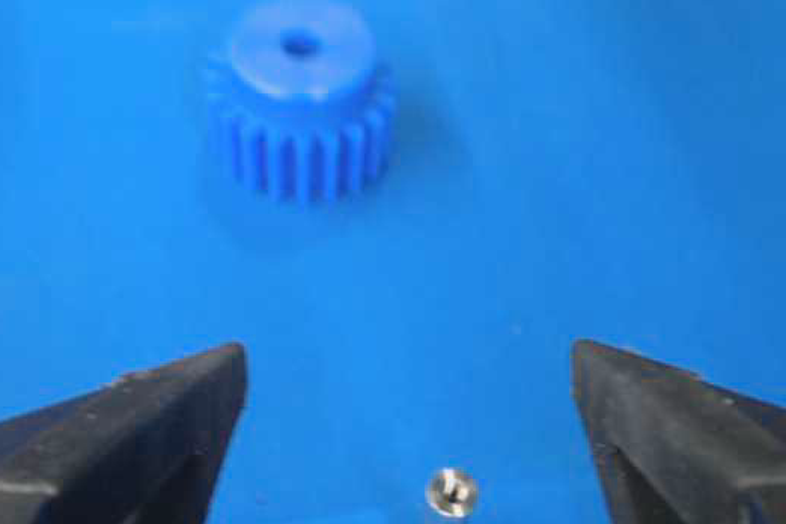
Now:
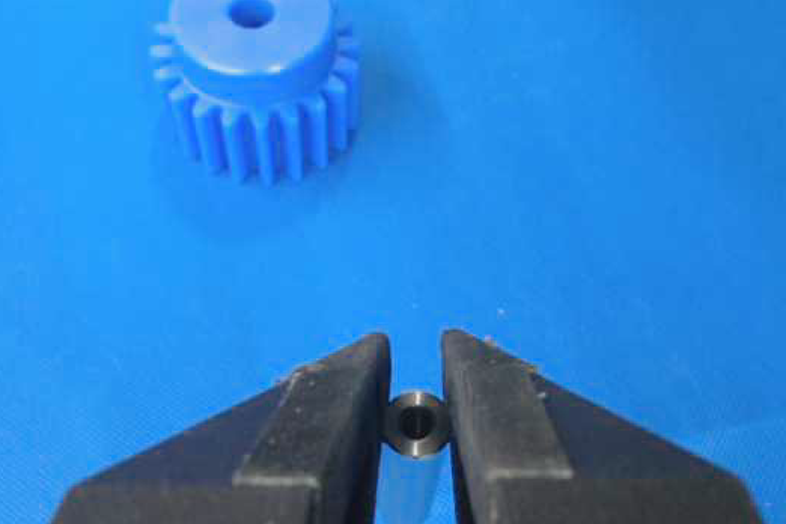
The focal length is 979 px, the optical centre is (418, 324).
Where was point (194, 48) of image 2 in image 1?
[249, 73]
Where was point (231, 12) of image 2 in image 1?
[283, 45]
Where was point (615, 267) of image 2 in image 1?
[623, 298]
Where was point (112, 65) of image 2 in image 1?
[165, 92]
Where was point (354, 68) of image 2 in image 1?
[390, 104]
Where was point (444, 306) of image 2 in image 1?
[463, 323]
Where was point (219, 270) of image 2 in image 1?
[254, 278]
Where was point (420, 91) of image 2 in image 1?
[448, 131]
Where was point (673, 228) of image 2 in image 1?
[678, 266]
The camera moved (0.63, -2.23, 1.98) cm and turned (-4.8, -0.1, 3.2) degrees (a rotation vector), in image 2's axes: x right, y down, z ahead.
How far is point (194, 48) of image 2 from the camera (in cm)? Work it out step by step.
Match in image 1: (249, 73)
Lens distortion: small
Corrected for the turn = (249, 73) rotated by (4.8, 0.1, -3.2) degrees = (230, -6)
Parallax in y = -6 - 48 = -54 px
Pixels from centre = -6 - 324 = -330 px
Depth = (focal length * move down - pixels from centre * move ahead) / parallax = (979 * (-2.23) - (-330) * 1.98) / (-54) = (-2183.17 - (-653.4)) / (-54) = -1529.77 / (-54) = 28.3 cm
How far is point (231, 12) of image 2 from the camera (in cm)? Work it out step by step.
Match in image 1: (283, 45)
Lens distortion: small
Corrected for the turn = (283, 45) rotated by (4.8, 0.1, -3.2) degrees = (263, -38)
Parallax in y = -38 - 12 = -50 px
Pixels from centre = -38 - 324 = -362 px
Depth = (focal length * move down - pixels from centre * move ahead) / parallax = (979 * (-2.23) - (-362) * 1.98) / (-50) = (-2183.17 - (-716.76)) / (-50) = -1466.41 / (-50) = 29.3 cm
